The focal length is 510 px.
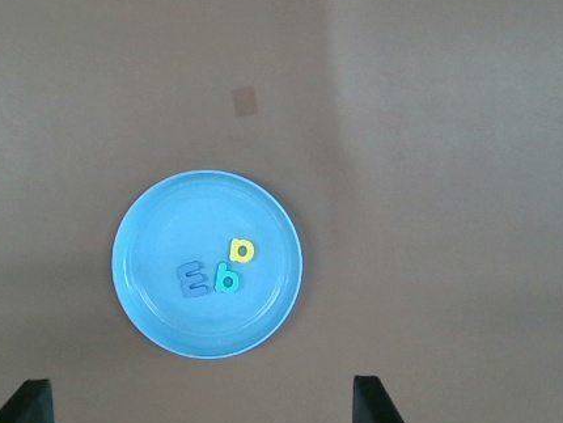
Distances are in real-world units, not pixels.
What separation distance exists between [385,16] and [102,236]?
381 millimetres

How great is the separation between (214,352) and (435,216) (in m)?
0.274

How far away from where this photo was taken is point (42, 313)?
0.540 meters

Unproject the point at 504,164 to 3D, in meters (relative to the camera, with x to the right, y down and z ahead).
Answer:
(0.234, -0.050, 0.553)

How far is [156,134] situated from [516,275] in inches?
16.24

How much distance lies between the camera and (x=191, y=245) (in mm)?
540

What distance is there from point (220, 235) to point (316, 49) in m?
0.221

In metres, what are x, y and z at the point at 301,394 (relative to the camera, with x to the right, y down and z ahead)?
(0.021, 0.199, 0.562)

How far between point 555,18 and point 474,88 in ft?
0.356

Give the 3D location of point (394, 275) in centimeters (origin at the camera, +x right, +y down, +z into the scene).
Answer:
(12.0, 6.8, 55.8)

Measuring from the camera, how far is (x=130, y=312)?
0.520m

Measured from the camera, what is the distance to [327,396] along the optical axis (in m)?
0.564

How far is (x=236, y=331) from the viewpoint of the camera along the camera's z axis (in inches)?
21.39

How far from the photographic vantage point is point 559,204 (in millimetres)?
559

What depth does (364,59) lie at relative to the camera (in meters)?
0.537

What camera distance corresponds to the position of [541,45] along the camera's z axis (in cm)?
54.5

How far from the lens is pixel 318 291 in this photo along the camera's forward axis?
55.5 cm

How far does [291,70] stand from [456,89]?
17.4 cm
